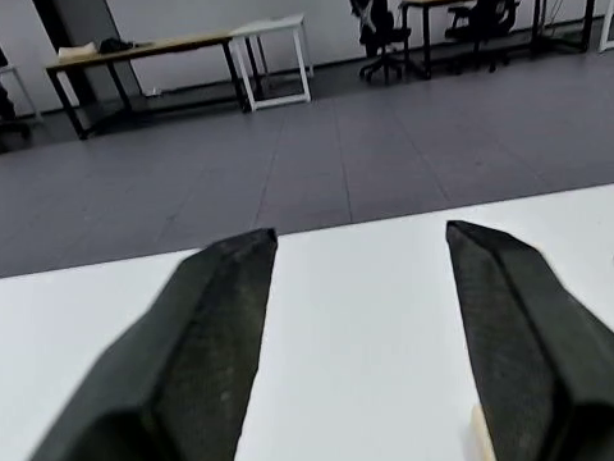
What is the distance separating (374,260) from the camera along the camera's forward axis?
0.382 metres

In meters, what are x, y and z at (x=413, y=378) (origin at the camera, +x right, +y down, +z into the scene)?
(0.074, 0.101, 0.263)

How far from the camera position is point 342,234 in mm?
430

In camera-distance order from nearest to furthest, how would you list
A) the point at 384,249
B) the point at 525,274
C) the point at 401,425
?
the point at 525,274, the point at 401,425, the point at 384,249

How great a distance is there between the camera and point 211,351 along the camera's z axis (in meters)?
0.067

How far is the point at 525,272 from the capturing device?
6.5cm

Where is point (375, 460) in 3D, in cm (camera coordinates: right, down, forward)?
(4.0, 13.2, 22.4)

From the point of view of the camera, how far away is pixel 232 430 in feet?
0.235

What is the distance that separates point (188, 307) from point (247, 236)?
29 millimetres

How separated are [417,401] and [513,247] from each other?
8.24 inches

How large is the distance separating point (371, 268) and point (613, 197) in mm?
274

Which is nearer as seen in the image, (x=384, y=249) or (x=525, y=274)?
(x=525, y=274)

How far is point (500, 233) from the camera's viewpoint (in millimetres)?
79

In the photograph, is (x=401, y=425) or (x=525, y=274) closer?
(x=525, y=274)

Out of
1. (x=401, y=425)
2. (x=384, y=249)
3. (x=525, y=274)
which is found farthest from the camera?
(x=384, y=249)

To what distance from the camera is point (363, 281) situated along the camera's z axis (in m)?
0.359

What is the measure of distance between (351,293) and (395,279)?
0.143 feet

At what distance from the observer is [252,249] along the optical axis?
0.286ft

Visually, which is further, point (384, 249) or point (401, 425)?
point (384, 249)

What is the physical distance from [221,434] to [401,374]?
224mm

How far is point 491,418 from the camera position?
0.071 m

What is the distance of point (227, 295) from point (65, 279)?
0.469 m

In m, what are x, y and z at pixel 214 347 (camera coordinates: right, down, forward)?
(-0.015, 0.020, 0.067)
